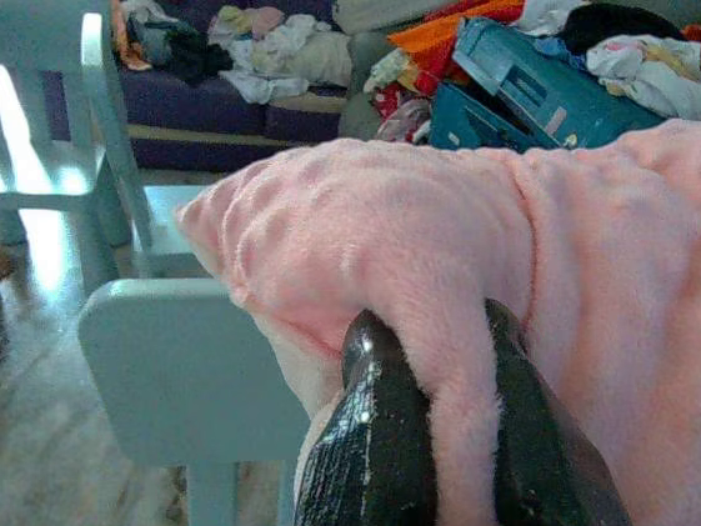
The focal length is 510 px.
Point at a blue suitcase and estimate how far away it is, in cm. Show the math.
Location: (560, 103)
Endpoints: (523, 135), (566, 65)
Apparent size = sqrt((566 - 523)^2 + (135 - 65)^2) = 82 px
Real size ≈ 13.8 cm
Depth = focal length * real size / apparent size = 510 * 13.8 / 82 = 85.8 cm
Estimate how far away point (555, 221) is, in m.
0.12
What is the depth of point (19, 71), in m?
1.08
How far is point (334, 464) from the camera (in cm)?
6.1
